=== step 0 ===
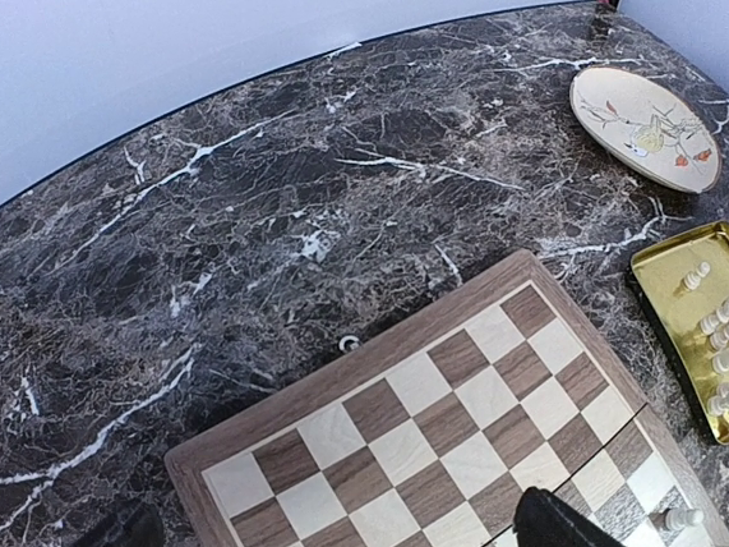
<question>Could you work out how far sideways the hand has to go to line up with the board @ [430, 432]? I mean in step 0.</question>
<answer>right 2.2 inches</answer>
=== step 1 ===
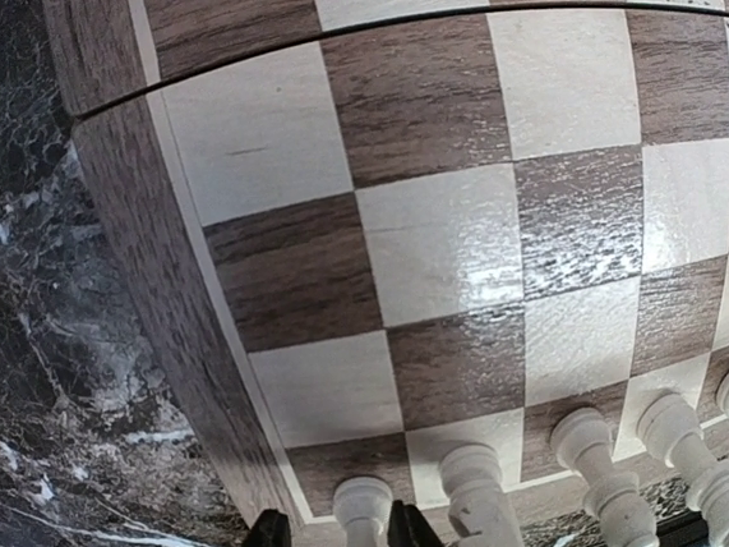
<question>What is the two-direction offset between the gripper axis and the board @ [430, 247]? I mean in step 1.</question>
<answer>right 0.7 inches; up 2.4 inches</answer>
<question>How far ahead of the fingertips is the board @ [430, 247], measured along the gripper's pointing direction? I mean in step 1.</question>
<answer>roughly 0.7 inches</answer>
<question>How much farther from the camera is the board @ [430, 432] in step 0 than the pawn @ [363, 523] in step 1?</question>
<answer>5.7 inches</answer>
